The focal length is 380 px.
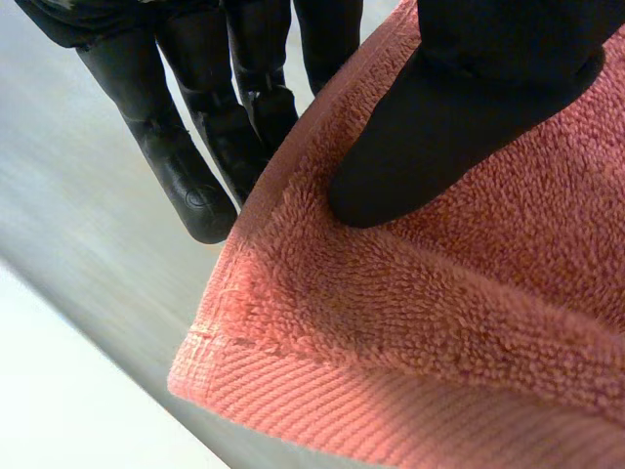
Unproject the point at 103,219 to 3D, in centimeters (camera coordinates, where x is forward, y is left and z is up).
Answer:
(59.2, 32.7, 2.9)

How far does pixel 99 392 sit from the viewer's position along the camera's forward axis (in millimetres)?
535

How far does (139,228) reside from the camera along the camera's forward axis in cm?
59.4

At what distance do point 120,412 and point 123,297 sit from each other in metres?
0.162

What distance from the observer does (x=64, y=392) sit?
1.731 ft

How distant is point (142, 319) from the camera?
1.875ft

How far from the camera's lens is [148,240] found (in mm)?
592

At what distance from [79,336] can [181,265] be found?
0.175 meters

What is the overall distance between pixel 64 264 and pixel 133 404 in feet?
0.768

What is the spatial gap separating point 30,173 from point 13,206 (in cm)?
5.8

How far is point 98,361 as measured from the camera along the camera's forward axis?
1.798 feet

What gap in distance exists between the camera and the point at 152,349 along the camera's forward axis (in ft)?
1.847

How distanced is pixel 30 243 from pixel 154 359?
262mm

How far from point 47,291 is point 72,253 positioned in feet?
0.215

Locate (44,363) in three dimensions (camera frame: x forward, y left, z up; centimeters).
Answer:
(53.3, 37.8, -17.7)

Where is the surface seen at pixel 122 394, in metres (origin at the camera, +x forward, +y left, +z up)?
(0.539, 0.271, -0.222)

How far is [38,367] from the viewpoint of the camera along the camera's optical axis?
531mm

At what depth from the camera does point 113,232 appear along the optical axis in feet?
1.938
